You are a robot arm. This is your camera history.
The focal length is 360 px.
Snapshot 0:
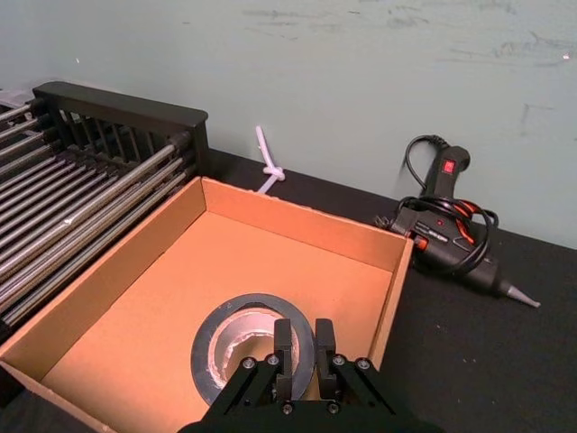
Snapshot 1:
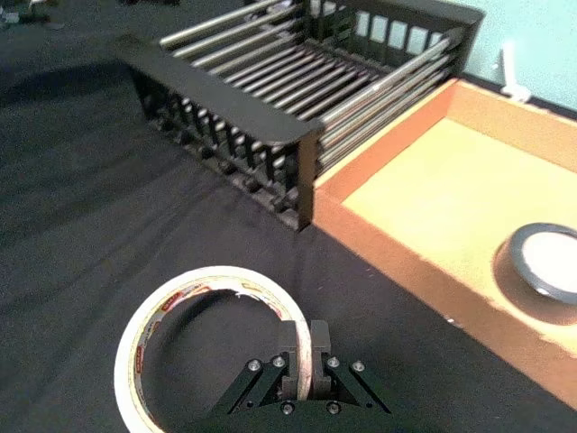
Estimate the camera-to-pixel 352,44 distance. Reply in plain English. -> The distance between the lens and pixel 352,44 is 40.5 centimetres.
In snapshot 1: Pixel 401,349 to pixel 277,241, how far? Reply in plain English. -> The vector from pixel 401,349 to pixel 277,241 has a length of 10.9 centimetres.
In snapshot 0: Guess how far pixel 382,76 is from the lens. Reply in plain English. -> Looking through the camera, pixel 382,76 is about 32.0 centimetres away.
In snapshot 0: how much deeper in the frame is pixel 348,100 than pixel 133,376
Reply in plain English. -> Pixel 348,100 is more remote from the camera than pixel 133,376 by 11.9 centimetres.
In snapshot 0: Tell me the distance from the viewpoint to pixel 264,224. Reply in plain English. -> The depth of pixel 264,224 is 33.1 centimetres.
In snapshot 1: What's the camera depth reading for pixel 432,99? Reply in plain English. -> The range from the camera to pixel 432,99 is 31.0 centimetres.
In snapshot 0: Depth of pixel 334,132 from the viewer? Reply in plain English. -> Seen from the camera, pixel 334,132 lies at a depth of 37.3 centimetres.
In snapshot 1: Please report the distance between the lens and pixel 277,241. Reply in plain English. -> The camera sees pixel 277,241 at a depth of 25.9 centimetres.
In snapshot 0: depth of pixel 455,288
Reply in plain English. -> Seen from the camera, pixel 455,288 lies at a depth of 28.5 centimetres.
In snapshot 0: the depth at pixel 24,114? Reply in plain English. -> The distance from the camera to pixel 24,114 is 36.9 centimetres.
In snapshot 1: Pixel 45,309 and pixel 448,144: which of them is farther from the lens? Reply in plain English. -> Of the pair pixel 45,309 and pixel 448,144, the one farther out is pixel 448,144.
